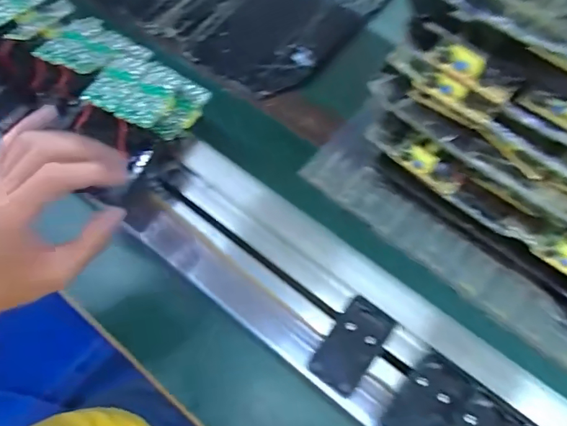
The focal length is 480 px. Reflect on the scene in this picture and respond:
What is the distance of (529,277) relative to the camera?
1.515 feet

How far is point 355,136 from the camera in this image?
533 mm

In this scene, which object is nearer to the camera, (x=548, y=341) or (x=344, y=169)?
(x=548, y=341)

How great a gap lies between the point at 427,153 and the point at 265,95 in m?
0.227

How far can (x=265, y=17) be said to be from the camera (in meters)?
0.633

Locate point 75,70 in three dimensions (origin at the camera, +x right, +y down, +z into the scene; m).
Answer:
(-0.197, -0.135, 0.457)

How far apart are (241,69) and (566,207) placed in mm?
385

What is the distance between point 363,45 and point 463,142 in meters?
0.264

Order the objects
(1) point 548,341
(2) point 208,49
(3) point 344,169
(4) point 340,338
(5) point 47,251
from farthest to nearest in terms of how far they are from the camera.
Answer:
(2) point 208,49, (3) point 344,169, (1) point 548,341, (4) point 340,338, (5) point 47,251

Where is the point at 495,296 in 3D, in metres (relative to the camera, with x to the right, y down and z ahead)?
(0.200, 0.079, 0.455)

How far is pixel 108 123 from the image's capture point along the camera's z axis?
45.0 centimetres

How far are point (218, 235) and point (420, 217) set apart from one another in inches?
8.28

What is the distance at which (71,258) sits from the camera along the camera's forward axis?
0.351 m

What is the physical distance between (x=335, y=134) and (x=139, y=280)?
273 millimetres

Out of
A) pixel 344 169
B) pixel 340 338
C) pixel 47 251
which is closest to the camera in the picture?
pixel 47 251

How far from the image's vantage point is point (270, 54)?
60.4cm

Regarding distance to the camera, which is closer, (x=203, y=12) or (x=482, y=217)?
(x=482, y=217)

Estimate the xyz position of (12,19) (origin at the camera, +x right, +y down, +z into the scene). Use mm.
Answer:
(-284, -202, 506)

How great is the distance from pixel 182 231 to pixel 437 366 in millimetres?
254

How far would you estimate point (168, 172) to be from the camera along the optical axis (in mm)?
475

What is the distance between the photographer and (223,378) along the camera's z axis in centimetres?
53.4

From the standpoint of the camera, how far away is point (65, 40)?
0.483m

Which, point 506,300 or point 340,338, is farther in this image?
point 506,300
